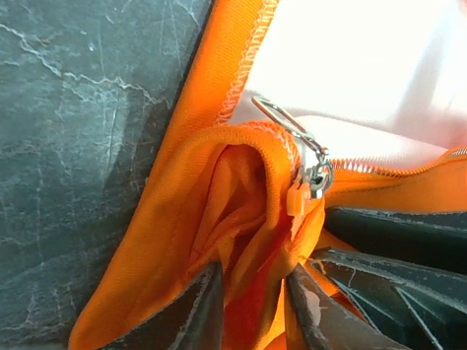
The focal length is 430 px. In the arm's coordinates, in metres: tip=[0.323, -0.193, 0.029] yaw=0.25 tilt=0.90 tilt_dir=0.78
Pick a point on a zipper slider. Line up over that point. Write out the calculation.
Zipper slider: at (315, 177)
Spot straight below the gripper: (213, 249)
Gap right in the image: about 0.011 m
Gap up in the image: about 0.035 m
Image right, in the arm's axes = (cos(yaw), sin(yaw)) = (cos(0.25), sin(0.25)) = (0.969, 0.247)
Image up, in the arm's axes = (-sin(yaw), cos(yaw)) = (-0.247, 0.969)
Move = gap right * image right + gap up * image up = 0.011 * (0.969, 0.247) + 0.035 * (-0.247, 0.969) = (0.002, 0.037) m
New position = tip + move = (0.323, -0.193) + (0.002, 0.037) = (0.325, -0.156) m
Length of the move = sqrt(0.002^2 + 0.037^2) = 0.037 m
Lined up to begin with (within 0.02 m)? 0.037 >= 0.02, so no
